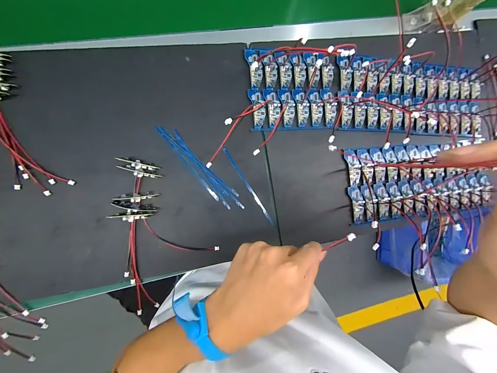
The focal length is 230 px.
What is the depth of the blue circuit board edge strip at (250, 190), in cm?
38.2
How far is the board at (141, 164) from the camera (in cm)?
34.4
